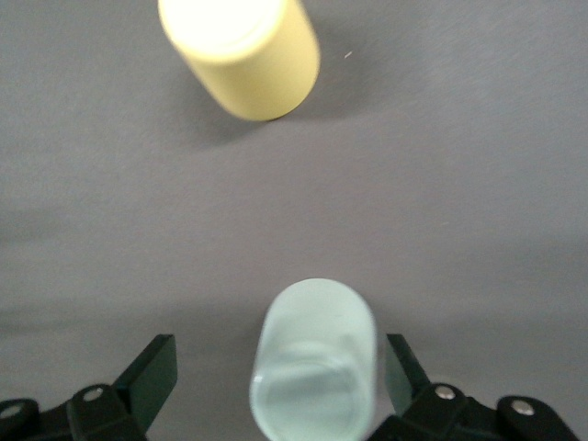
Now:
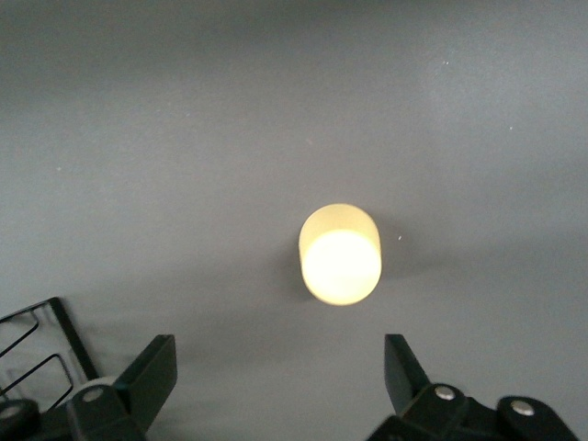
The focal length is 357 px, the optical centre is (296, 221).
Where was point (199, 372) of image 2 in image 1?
[57, 254]
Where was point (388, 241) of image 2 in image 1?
[336, 59]
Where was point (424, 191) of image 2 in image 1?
out of view
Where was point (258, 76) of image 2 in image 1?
out of view
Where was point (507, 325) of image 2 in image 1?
[511, 203]
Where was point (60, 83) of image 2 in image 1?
out of view
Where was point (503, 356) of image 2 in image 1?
[502, 254]
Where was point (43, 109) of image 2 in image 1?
out of view
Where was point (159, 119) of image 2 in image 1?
out of view
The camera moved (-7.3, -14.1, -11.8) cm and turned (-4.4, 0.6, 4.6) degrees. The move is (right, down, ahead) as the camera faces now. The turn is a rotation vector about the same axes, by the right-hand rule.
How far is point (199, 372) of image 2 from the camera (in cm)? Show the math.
In image 1: (57, 254)
Lens distortion: small
Corrected for the turn = (57, 254) rotated by (4.4, -0.6, -4.6) degrees = (55, 246)
Parallax in x = 55 - 199 = -144 px
Pixels from centre = 55 - 296 = -241 px
Depth = (focal length × move right - pixels from centre × move ahead) / parallax = (357 × (-7.3) - (-241) × (-11.8)) / (-144) = (-2606.1 - 2843.8) / (-144) = -5449.9 / (-144) = 37.8 cm
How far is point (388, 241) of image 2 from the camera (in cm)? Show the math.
In image 1: (336, 59)
Lens distortion: small
Corrected for the turn = (336, 59) rotated by (4.4, -0.6, -4.6) degrees = (319, 22)
Parallax in y = 22 - 241 = -219 px
Pixels from centre = 22 - 221 = -199 px
Depth = (focal length × move down - pixels from centre × move ahead) / parallax = (357 × (-14.1) - (-199) × (-11.8)) / (-219) = (-5033.7 - 2348.2) / (-219) = -7381.9 / (-219) = 33.7 cm
